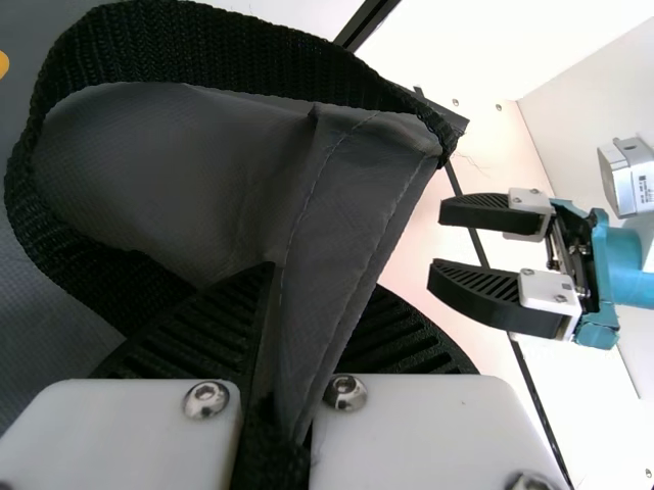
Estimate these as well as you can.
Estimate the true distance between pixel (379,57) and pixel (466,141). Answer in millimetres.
224 millimetres.
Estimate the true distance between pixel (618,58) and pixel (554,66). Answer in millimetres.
99 millimetres.
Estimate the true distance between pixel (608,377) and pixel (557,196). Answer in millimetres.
331 millimetres.
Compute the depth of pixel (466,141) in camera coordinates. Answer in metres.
0.636 metres.
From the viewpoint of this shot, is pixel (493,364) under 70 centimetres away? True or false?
True.
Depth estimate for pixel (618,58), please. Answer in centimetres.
66.1 centimetres.
